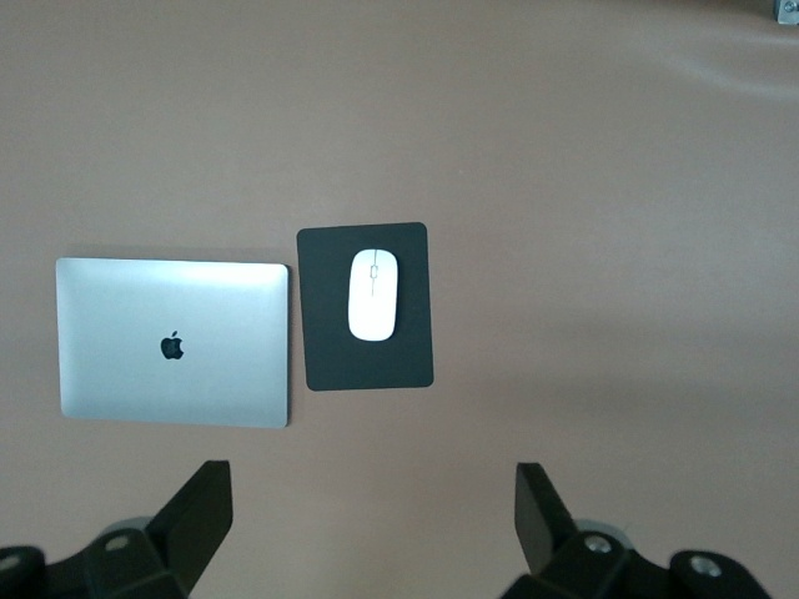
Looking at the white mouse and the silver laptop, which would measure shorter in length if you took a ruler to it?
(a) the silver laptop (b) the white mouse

(b) the white mouse

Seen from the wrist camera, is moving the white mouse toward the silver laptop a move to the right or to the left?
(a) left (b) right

(a) left

